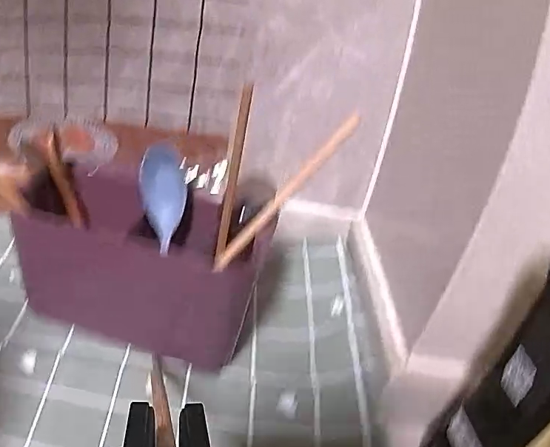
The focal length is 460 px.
What's the distance from my viewpoint to the spot at pixel x=388, y=53? Answer in cm. Answer in JSON. Answer: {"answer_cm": 39.3}
How far off is the spot at pixel x=189, y=364 from whoever took this picture? Answer in cm. Answer in JSON. Answer: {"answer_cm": 33.0}
What is the depth value of the spot at pixel x=15, y=293? Answer in cm. Answer in JSON. Answer: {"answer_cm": 35.1}
How far from the camera would you say the spot at pixel x=502, y=446 is? Answer in cm. Answer in JSON. Answer: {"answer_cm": 23.1}
What's the depth of the spot at pixel x=280, y=131 in this frame? Answer in cm. Answer in JSON. Answer: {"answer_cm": 43.1}
How much distance separates the camera from the spot at pixel x=55, y=28? Answer in cm. Answer in JSON. Answer: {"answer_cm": 36.0}
